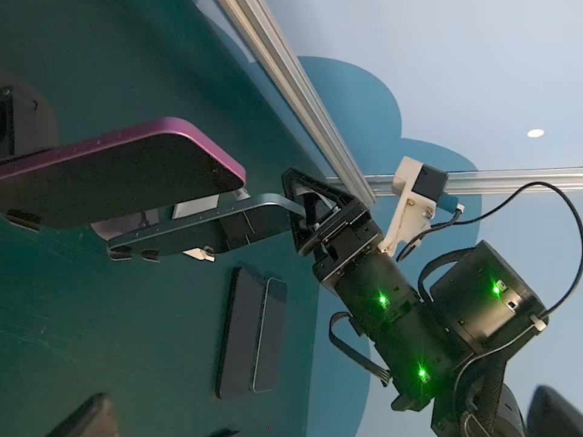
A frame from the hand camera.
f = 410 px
> Which direction, left or right, aligns the end effector with the purple-edged phone at [149, 166]?
left
> How far in the gripper's pointing direction does the purple-edged phone at [149, 166] lie beyond the fingertips in inches?
4.9
